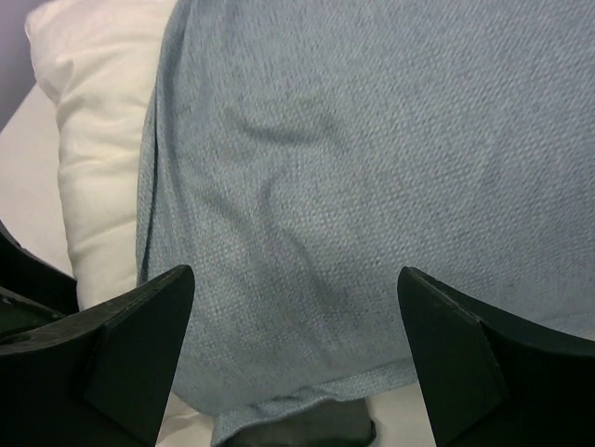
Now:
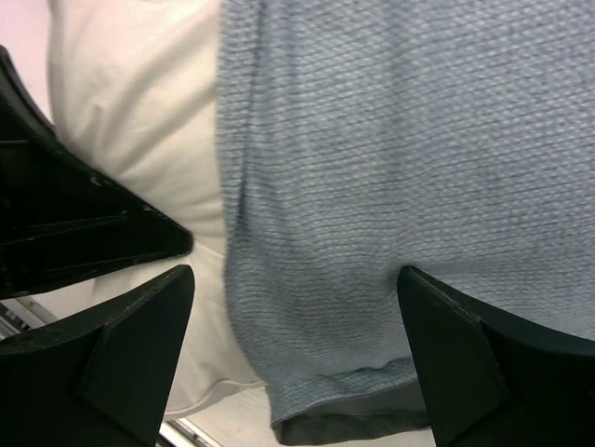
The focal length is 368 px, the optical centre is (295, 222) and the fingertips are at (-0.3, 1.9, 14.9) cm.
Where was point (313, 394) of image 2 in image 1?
[239, 420]
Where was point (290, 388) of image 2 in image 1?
[224, 418]
